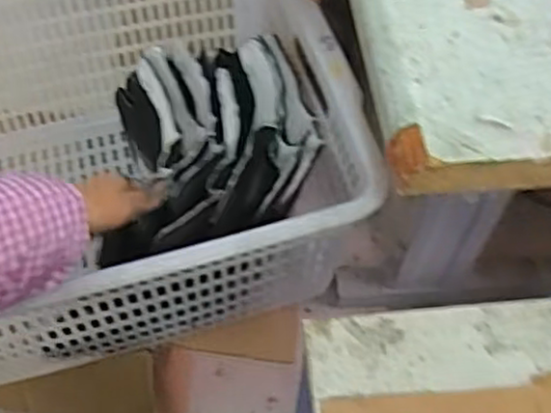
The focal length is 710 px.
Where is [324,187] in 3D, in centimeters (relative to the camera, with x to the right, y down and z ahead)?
(5.7, -2.3, 83.3)

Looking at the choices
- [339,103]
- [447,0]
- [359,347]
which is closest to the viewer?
[359,347]

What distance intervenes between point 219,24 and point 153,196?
36.1cm

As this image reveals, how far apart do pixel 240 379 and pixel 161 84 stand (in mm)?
567

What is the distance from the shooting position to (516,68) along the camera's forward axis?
52.9 centimetres

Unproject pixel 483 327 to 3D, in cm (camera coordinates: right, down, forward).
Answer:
(13.8, 7.9, 48.6)

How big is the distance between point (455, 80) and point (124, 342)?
446 millimetres

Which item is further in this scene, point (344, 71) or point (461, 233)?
point (461, 233)

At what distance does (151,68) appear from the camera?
0.771m

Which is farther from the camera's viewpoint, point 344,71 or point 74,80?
point 74,80

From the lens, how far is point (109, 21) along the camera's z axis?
86.3 centimetres

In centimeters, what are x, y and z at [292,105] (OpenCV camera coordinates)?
(1.9, -11.3, 78.0)

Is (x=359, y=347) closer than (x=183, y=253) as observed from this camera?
Yes

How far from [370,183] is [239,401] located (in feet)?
1.976

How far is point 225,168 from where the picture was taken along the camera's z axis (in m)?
0.733

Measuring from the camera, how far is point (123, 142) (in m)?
0.963

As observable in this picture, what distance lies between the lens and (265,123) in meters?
0.775

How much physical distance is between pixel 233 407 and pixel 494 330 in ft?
2.365

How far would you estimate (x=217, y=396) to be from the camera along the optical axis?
45.48 inches

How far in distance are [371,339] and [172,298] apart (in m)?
0.274

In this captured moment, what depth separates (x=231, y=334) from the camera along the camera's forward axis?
32.72 inches

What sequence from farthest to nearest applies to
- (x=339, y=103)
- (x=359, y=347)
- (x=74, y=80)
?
(x=74, y=80), (x=339, y=103), (x=359, y=347)

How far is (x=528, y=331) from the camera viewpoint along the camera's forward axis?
48.4 cm
